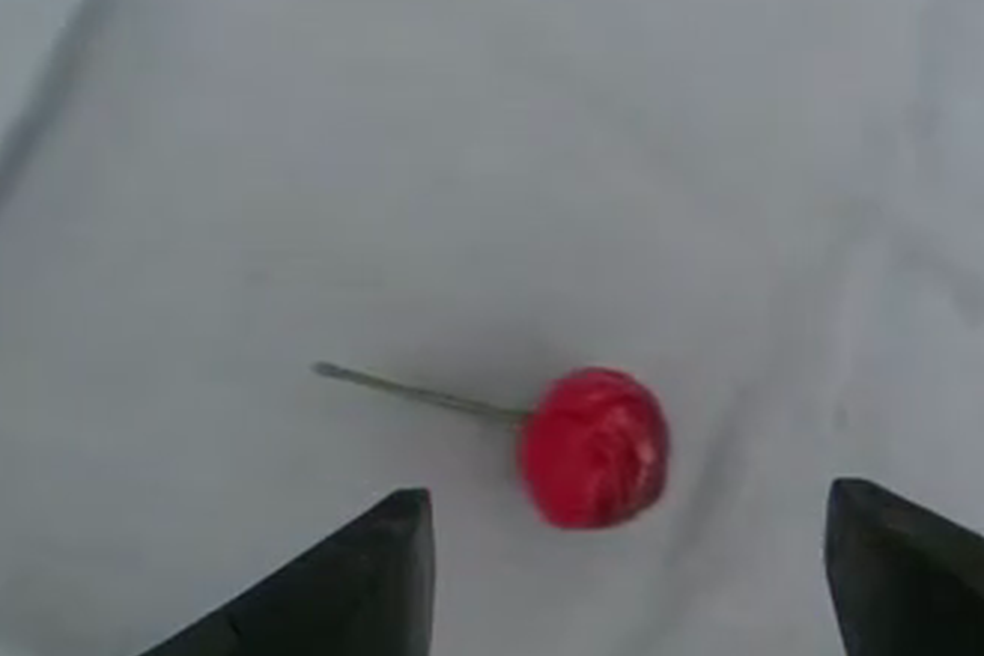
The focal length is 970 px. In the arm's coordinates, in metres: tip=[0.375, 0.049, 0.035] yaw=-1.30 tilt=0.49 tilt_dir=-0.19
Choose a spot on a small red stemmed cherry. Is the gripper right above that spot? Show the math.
Small red stemmed cherry: at (591, 445)
Where the gripper would land: (565, 511)
Error right in the image: about 0.004 m
Error up in the image: about 0.009 m
Image right, in the arm's axes = (cos(yaw), sin(yaw)) = (cos(-1.30), sin(-1.30)) = (0.267, -0.964)
Image up, in the arm's axes = (-sin(yaw), cos(yaw)) = (0.964, 0.267)
Move = error right * image right + error up * image up = 0.004 * (0.267, -0.964) + 0.009 * (0.964, 0.267) = (0.010, -0.001) m
New position = tip + move = (0.375, 0.049) + (0.010, -0.001) = (0.385, 0.048) m
Distance to move = sqrt(0.010^2 + (-0.001)^2) = 0.010 m
Lined up (within 0.02 m)? 0.010 < 0.02, so yes
